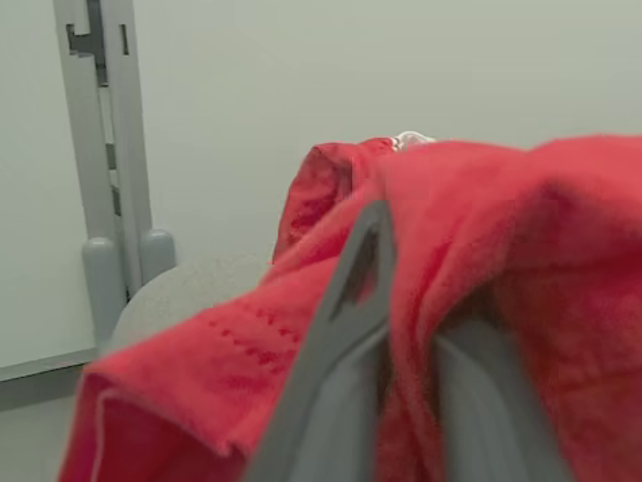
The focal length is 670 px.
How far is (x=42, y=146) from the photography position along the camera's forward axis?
0.85 m

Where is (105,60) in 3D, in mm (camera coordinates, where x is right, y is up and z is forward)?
(-261, 222, 824)

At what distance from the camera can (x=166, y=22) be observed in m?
0.82

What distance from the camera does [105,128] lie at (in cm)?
86.1

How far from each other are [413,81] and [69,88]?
0.46 meters

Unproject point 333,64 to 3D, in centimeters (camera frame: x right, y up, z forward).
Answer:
(2.1, 24.6, 90.8)

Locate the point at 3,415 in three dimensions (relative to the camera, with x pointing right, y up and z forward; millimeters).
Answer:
(-444, -245, 972)

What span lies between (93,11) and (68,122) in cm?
14.0

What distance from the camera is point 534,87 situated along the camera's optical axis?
102.0 centimetres

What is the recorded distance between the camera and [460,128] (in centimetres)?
100.9

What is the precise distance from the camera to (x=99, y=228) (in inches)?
35.97

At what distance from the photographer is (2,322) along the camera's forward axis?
0.93 m

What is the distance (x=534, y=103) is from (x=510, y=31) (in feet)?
0.43

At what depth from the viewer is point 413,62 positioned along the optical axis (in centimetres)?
94.0

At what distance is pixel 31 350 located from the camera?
95.8cm
